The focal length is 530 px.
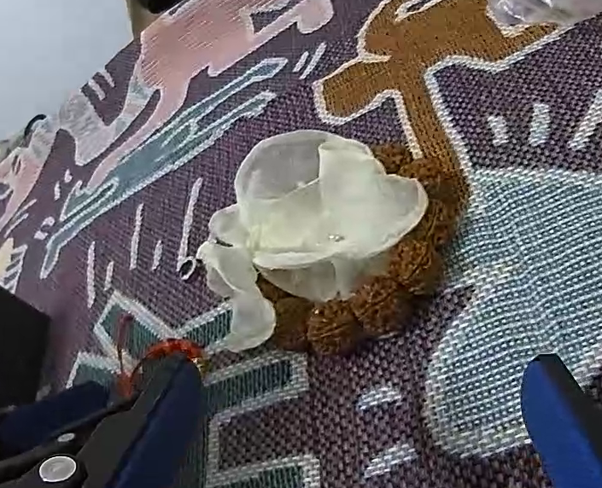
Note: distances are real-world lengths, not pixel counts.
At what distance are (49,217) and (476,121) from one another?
1.187 feet

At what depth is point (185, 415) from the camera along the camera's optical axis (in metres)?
0.10

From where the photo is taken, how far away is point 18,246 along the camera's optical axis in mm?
430

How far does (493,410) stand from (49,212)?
406mm

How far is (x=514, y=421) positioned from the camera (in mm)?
133

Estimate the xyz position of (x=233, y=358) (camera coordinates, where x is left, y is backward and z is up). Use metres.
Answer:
(0.028, -0.208, -0.046)

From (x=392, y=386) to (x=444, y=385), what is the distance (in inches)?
0.71

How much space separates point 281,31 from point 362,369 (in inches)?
10.85

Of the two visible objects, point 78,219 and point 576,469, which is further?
point 78,219

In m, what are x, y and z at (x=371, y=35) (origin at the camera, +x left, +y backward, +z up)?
(-0.039, -0.284, 0.120)

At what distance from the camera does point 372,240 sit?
17.3 cm

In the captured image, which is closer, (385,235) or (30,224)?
(385,235)

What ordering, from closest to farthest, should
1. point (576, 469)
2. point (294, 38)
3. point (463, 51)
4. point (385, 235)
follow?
point (576, 469)
point (385, 235)
point (463, 51)
point (294, 38)

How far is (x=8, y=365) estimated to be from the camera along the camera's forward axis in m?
0.27

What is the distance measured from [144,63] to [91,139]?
0.293 ft

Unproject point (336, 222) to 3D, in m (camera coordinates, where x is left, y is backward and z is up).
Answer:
(-0.012, -0.186, 0.008)

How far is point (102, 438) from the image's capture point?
85 millimetres

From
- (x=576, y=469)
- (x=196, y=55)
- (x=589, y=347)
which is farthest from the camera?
(x=196, y=55)

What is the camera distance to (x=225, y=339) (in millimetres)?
217

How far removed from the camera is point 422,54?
0.25 metres

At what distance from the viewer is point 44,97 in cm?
176.9

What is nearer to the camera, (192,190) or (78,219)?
(192,190)

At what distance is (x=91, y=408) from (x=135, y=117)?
0.29 meters
